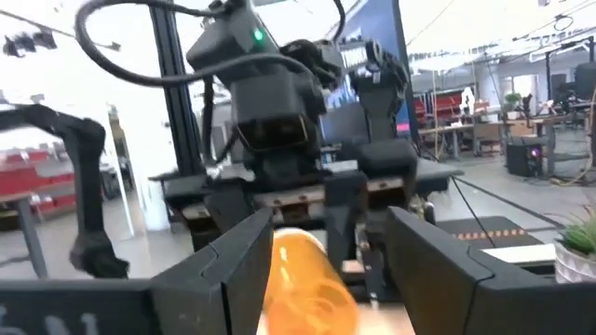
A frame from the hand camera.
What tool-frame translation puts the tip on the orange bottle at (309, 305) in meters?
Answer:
left: 0.008 metres, down: 0.065 metres, forward: 0.024 metres
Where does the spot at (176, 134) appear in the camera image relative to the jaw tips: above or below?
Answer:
above
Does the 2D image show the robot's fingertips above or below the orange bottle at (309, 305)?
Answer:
above
